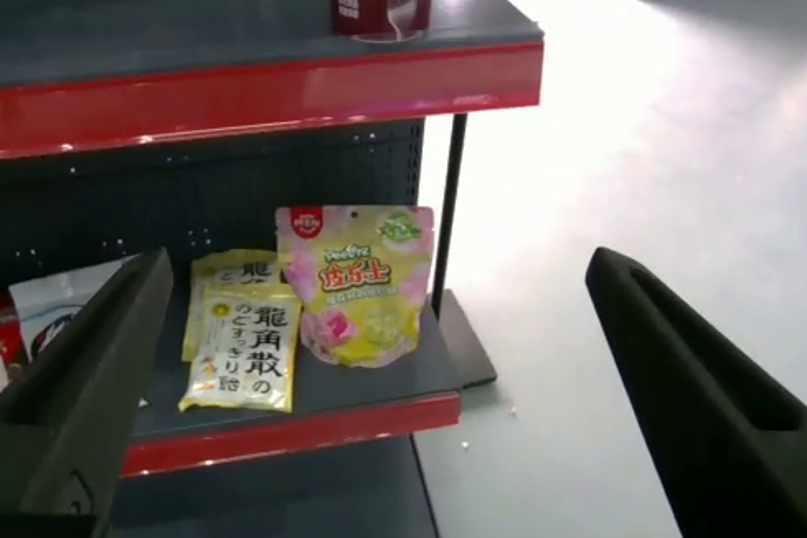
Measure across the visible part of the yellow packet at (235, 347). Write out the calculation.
Physical size ≈ 12.3 cm
Opposite edges: (198, 344), (295, 353)
Size in pixels = √((295 - 198)² + (353 - 344)²) = 97 px
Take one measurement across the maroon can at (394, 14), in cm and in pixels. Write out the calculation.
Physical size ≈ 6.3 cm
Opposite edges: (332, 14), (429, 14)
Size in pixels = 429 - 332 = 97 px
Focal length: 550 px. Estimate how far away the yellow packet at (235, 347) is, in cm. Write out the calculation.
Distance = focal length · physical size / size in pixels = 550 · 12.3 / 97 = 69.7 cm
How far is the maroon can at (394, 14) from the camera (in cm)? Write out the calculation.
Distance = focal length · physical size / size in pixels = 550 · 6.3 / 97 = 35.7 cm
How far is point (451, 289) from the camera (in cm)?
143.5
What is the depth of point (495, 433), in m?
1.174
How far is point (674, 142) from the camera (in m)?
1.871
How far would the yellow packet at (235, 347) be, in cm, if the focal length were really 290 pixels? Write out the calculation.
Distance = focal length · physical size / size in pixels = 290 · 12.3 / 97 = 36.8 cm
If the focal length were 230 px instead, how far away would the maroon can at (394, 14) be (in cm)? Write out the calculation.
Distance = focal length · physical size / size in pixels = 230 · 6.3 / 97 = 14.9 cm
